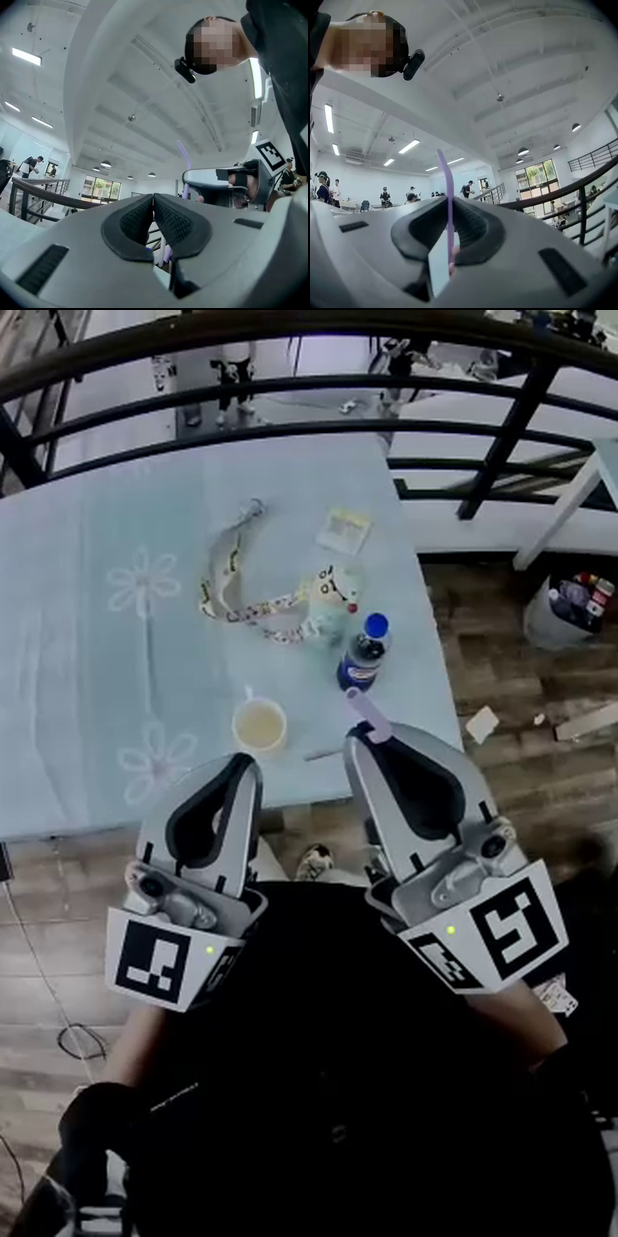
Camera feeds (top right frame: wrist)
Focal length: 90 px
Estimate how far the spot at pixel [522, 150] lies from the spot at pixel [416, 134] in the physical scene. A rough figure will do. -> ~4.6 meters
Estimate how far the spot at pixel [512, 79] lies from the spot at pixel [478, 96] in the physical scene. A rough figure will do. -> ~1.1 meters
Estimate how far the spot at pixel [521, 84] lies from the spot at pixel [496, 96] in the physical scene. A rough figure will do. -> ~0.9 meters
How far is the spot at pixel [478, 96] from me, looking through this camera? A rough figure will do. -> ~2.5 meters
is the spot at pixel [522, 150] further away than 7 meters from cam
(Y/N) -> N
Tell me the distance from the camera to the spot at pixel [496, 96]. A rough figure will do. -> ~2.6 meters
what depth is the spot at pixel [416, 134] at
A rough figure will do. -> ~3.4 meters
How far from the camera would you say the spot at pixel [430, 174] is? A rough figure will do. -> ~6.7 meters
